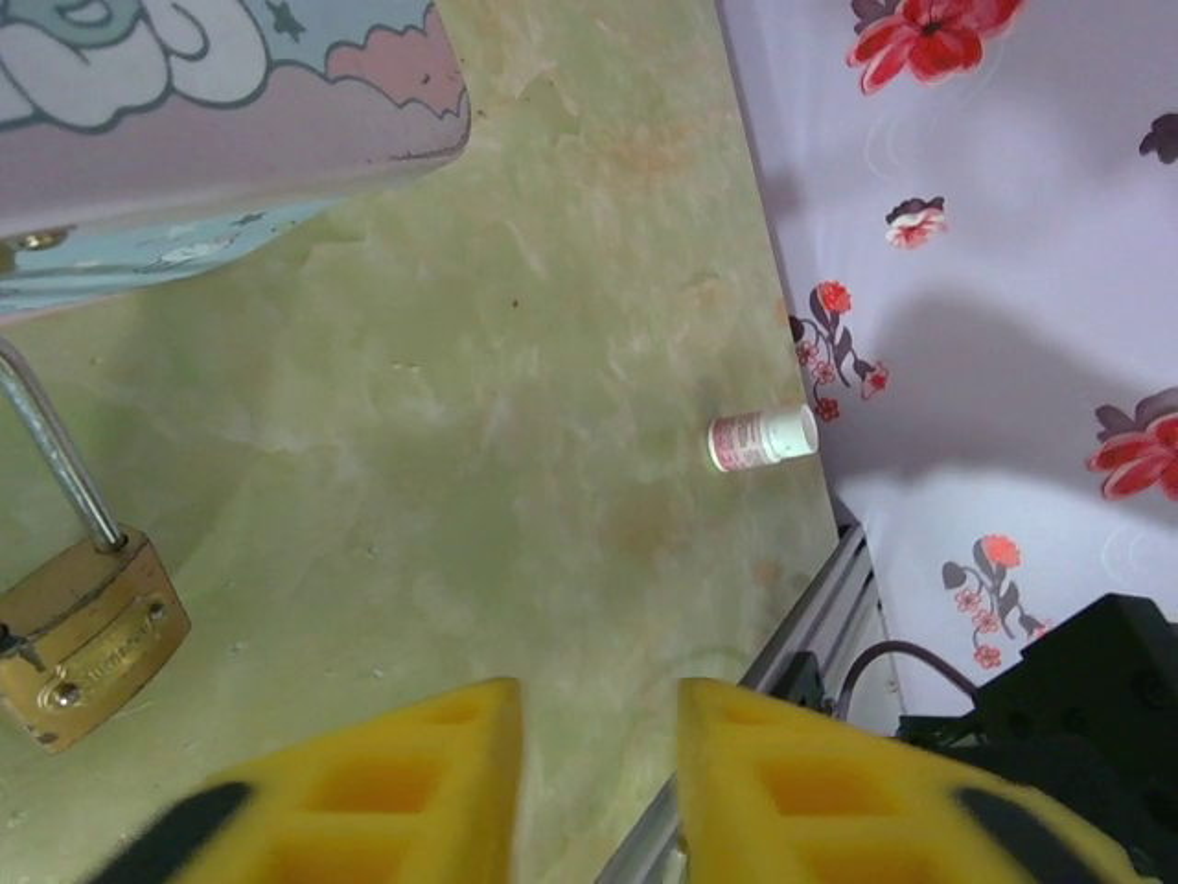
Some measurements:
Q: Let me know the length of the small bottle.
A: Around 55 mm.
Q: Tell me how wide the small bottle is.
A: Around 27 mm.
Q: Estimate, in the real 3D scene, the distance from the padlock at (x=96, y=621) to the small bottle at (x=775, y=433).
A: Around 304 mm.
